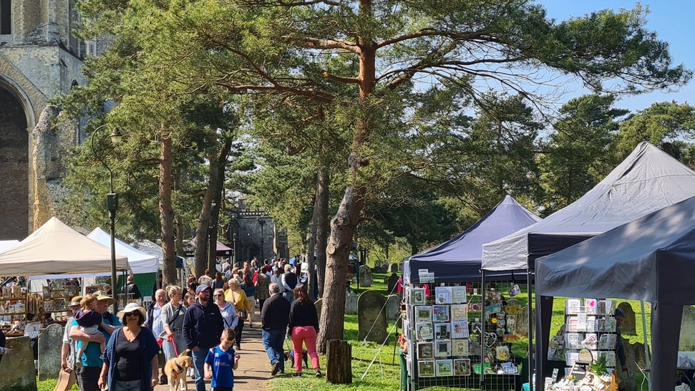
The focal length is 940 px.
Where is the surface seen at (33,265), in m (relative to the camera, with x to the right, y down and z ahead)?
(-6.71, 1.48, 20.37)

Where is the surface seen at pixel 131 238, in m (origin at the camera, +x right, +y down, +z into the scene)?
(-8.83, 1.75, 38.79)

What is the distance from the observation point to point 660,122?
54.2m

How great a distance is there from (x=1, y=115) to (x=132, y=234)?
87.9 feet

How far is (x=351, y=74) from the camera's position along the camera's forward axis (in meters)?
20.8

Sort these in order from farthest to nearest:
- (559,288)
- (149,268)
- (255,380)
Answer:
(149,268) → (255,380) → (559,288)

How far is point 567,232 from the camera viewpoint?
10323 millimetres

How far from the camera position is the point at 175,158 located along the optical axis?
107ft

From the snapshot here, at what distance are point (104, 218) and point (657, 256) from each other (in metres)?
34.4

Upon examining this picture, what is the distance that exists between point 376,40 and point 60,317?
39.1 feet

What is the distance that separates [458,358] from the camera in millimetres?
13655

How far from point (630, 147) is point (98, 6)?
25.5m

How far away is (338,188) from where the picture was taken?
21.2 meters

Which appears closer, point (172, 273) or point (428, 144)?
point (428, 144)

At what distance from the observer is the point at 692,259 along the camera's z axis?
4848mm

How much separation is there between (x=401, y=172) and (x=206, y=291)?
551 cm

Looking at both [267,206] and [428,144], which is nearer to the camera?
[428,144]

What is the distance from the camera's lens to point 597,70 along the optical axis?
1591 centimetres

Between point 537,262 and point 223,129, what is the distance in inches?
931

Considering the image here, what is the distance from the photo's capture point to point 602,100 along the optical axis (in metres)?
42.3

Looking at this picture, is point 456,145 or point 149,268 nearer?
point 456,145

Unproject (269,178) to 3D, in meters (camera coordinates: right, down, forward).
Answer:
(-3.22, -0.72, 39.01)

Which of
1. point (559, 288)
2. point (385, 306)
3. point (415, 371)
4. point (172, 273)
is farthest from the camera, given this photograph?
point (172, 273)
